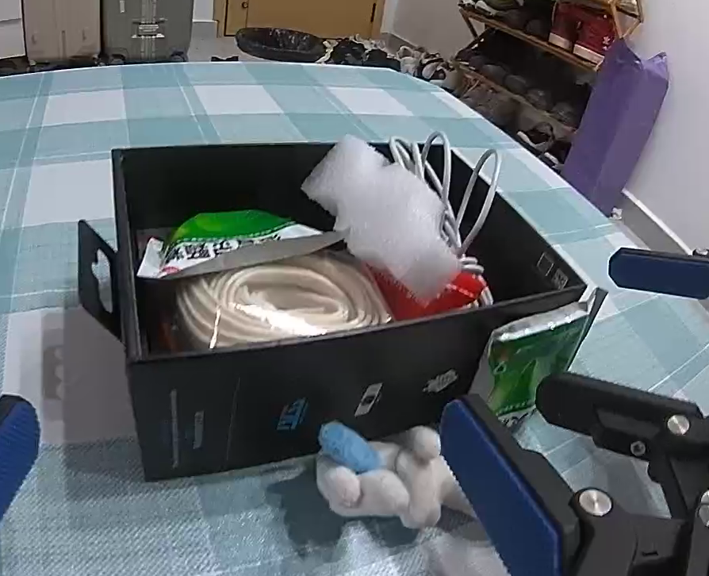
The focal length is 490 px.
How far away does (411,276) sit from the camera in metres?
0.174

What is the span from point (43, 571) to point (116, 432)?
65mm

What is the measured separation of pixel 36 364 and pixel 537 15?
5.648 feet

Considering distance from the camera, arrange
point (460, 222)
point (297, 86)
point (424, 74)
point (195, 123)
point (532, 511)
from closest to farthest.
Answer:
point (532, 511) → point (460, 222) → point (195, 123) → point (297, 86) → point (424, 74)

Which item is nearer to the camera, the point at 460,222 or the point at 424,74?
the point at 460,222

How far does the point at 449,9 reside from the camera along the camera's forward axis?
2.022 meters

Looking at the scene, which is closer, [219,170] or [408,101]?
[219,170]

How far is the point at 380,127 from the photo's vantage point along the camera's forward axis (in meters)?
0.453

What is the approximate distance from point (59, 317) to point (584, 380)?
21.9 cm

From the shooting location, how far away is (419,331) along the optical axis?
152 mm

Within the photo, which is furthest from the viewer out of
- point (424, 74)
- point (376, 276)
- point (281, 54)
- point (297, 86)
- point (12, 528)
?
point (424, 74)

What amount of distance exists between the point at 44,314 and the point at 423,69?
201.5 cm

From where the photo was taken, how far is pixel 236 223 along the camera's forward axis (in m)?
0.207

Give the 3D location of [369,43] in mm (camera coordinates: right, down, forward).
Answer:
(115, -1146, 2112)

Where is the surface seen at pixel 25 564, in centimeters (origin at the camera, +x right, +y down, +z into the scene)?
(-10.3, 9.8, 11.7)

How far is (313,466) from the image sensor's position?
0.598 feet

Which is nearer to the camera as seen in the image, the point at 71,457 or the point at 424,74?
the point at 71,457

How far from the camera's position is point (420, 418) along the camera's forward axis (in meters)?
0.202

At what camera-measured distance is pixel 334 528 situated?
165 mm

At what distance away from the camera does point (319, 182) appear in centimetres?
22.5

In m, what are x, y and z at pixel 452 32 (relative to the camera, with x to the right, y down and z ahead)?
(0.517, -1.173, 2.046)

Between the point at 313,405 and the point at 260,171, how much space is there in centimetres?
11.7

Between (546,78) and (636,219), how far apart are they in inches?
21.79
